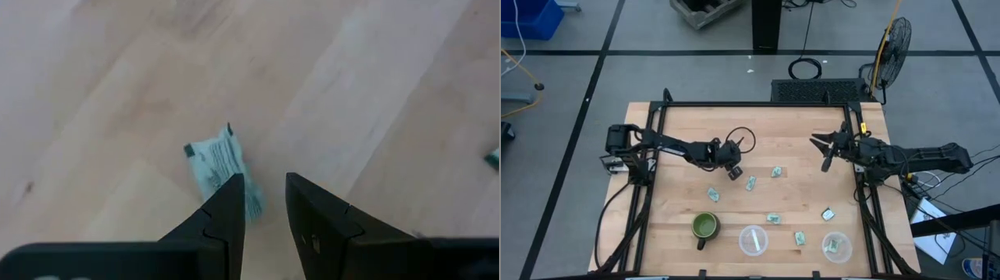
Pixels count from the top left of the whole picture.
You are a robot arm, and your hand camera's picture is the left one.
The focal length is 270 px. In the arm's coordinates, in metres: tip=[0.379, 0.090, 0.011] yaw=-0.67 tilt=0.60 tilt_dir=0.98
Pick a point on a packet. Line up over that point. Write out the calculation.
Packet: at (222, 169)
Where the gripper would land: (262, 183)
Offset right in the picture ≈ -0.018 m
Offset up in the picture ≈ 0.006 m
Picture right, in the arm's axes = (cos(yaw), sin(yaw)) = (cos(-0.67), sin(-0.67)) = (0.784, -0.621)
Picture up, in the arm's axes = (-sin(yaw), cos(yaw)) = (0.621, 0.784)
Move = offset right · picture right + offset up · picture up = -0.018 · (0.784, -0.621) + 0.006 · (0.621, 0.784) = (-0.010, 0.016) m
Target = tip + move = (0.379, 0.090) + (-0.010, 0.016) = (0.369, 0.106) m
Distance to move = √((-0.010)² + 0.016²) = 0.019 m
Lined up before moving (within 0.02 m)? 0.019 < 0.02, so yes
